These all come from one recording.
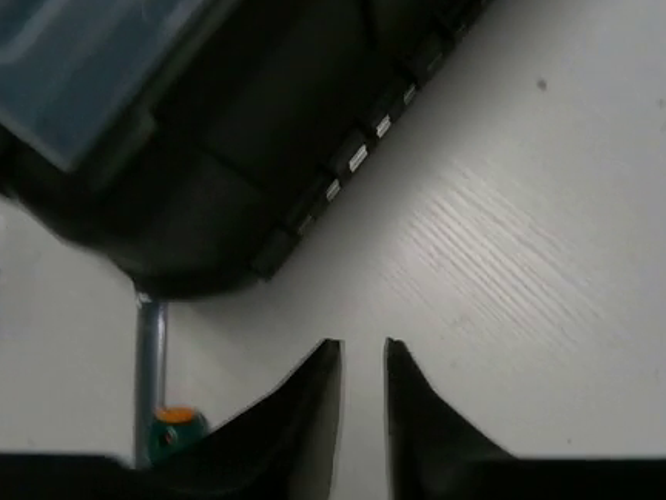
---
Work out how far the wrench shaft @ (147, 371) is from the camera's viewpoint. Maybe 38.3 cm.
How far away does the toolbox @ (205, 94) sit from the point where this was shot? Approximately 18.6 cm.
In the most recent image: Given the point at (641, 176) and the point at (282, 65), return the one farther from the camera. the point at (641, 176)
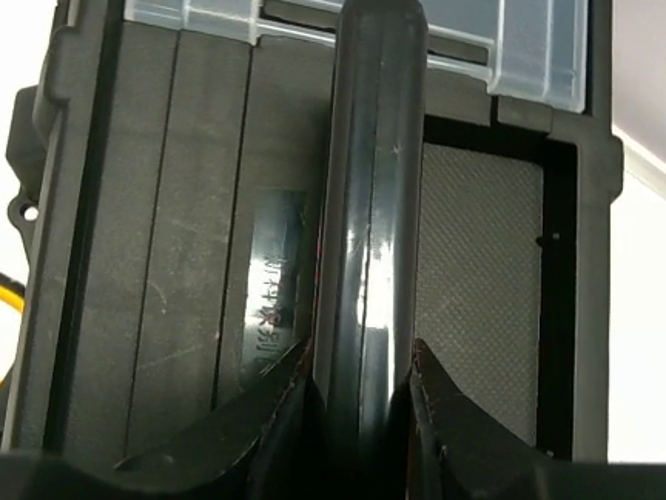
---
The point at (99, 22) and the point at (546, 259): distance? roughly 14.3 cm
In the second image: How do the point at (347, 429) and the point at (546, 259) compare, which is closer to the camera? Pretty sure it's the point at (347, 429).
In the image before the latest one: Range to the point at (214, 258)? 24.5 cm, roughly.
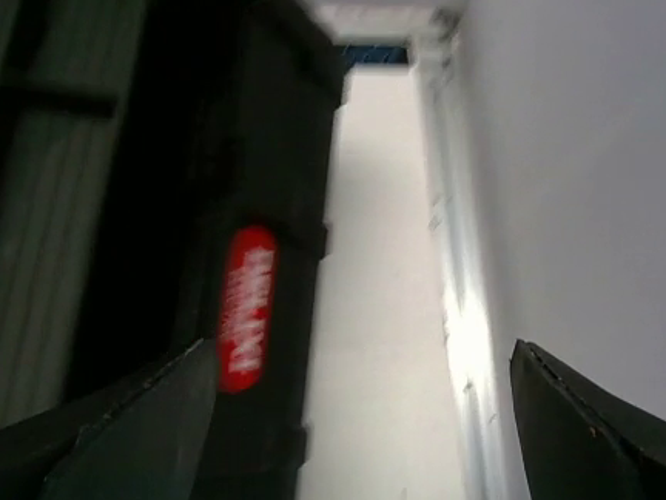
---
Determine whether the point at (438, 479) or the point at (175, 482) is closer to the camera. The point at (175, 482) sits closer.
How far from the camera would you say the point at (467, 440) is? Approximately 50.2 cm.
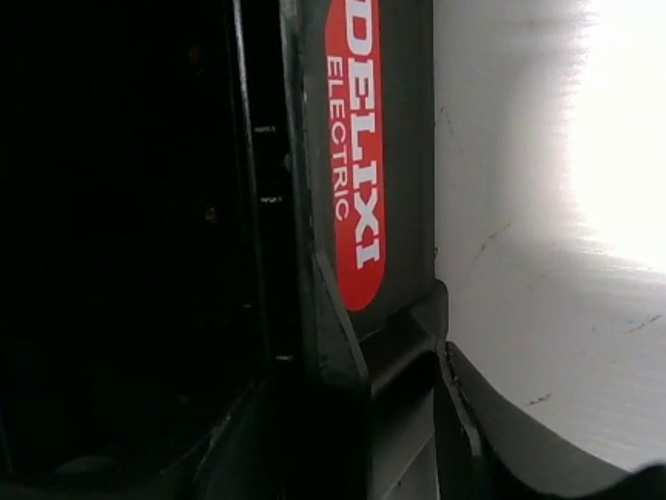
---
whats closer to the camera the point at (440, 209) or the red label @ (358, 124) Looks like the red label @ (358, 124).
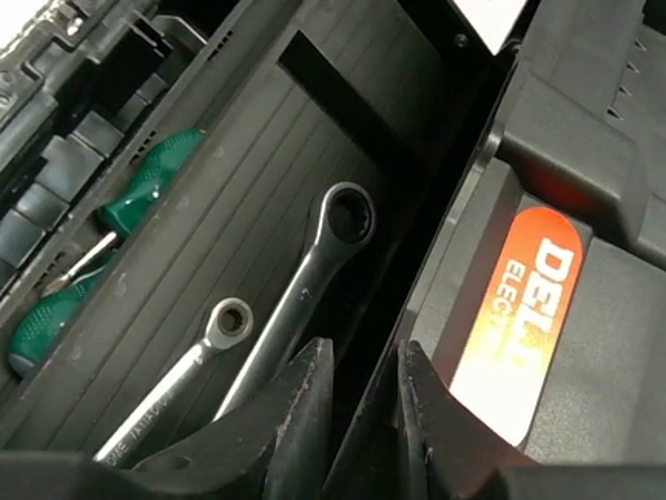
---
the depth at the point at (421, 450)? Somewhere near 8.0 cm.
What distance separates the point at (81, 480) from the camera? 3.4 cm or so.
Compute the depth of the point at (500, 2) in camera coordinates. The point at (500, 2) sits about 44.3 cm away.
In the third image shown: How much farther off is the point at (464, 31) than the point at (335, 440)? About 12.0 cm.
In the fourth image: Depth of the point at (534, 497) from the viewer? Close to 4.3 cm.
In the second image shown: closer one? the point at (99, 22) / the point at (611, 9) The point at (99, 22), I think.
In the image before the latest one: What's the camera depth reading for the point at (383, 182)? 15.1 cm from the camera.
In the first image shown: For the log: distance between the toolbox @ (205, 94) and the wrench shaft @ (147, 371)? The distance is about 24.4 cm.
